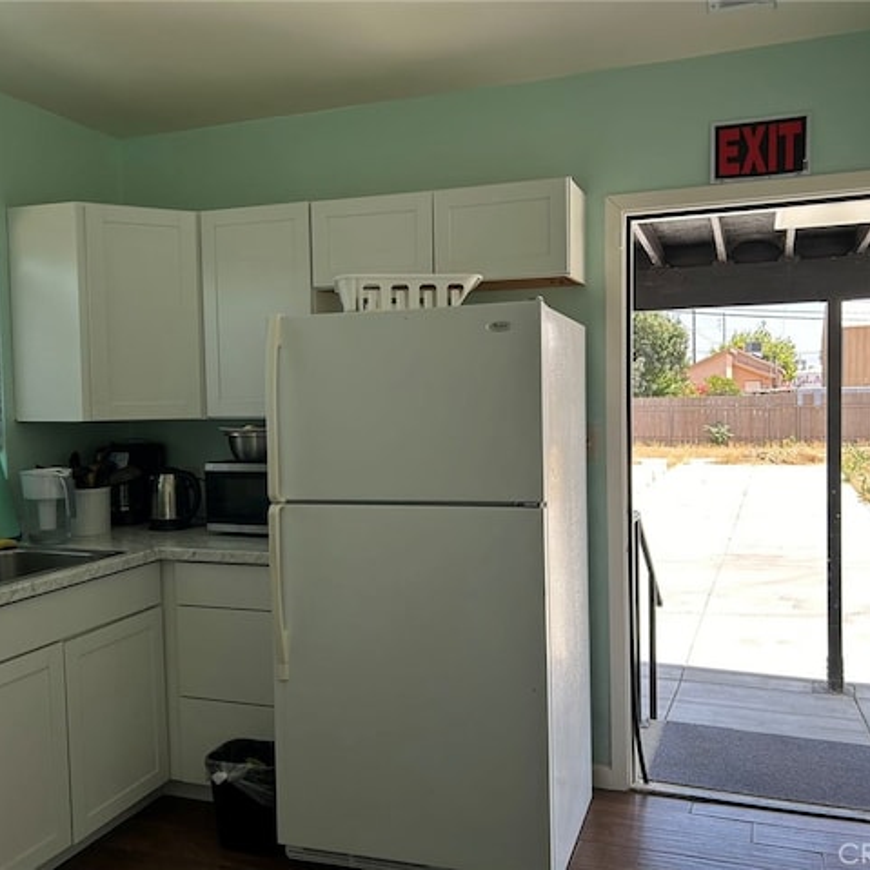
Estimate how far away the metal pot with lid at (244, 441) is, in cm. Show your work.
Endpoints: (221, 430), (266, 430)
Real size ≈ 16.5 cm
Size in the image = 266 − 221 = 45 px
Focal length ≈ 840 px
Distance = focal length × real size ÷ size in the image = 840 × 16.5 ÷ 45 = 308.0 cm
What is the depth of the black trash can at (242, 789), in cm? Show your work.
Endpoints: (239, 738), (244, 852)
Real size ≈ 35.1 cm
Size in the image = √((244 − 239)² + (852 − 738)²) = 114 px
Distance = focal length × real size ÷ size in the image = 840 × 35.1 ÷ 114 = 258.6 cm
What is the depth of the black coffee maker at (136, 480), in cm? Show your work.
Endpoints: (134, 441), (134, 524)
Real size ≈ 32.9 cm
Size in the image = 524 − 441 = 83 px
Distance = focal length × real size ÷ size in the image = 840 × 32.9 ÷ 83 = 333.0 cm
